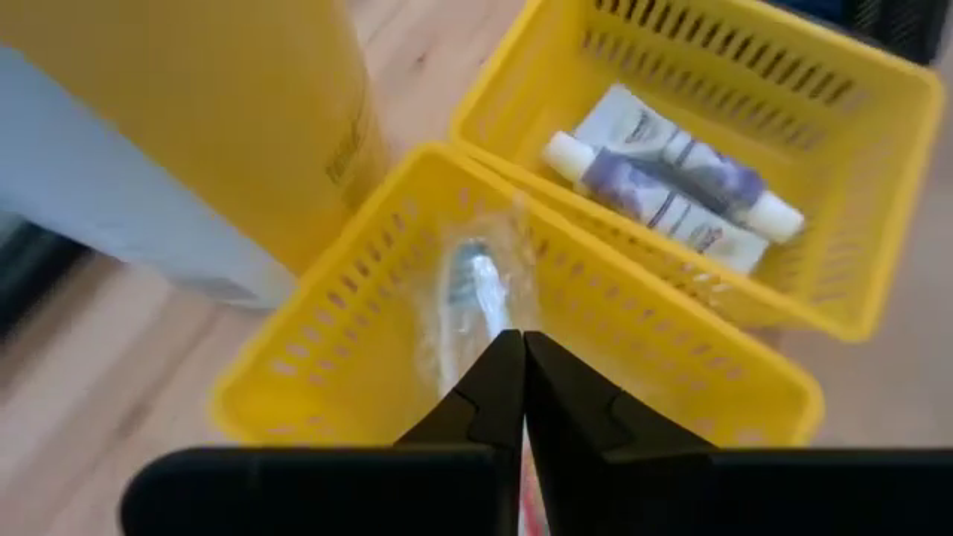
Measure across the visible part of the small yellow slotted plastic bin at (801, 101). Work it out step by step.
True span ≈ 15.3 cm
Edges: (493, 58), (905, 227)
Span in pixels = √((905 − 493)² + (227 − 58)²) = 445 px
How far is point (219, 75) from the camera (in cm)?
9.3
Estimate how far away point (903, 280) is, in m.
0.214
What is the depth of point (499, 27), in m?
0.251
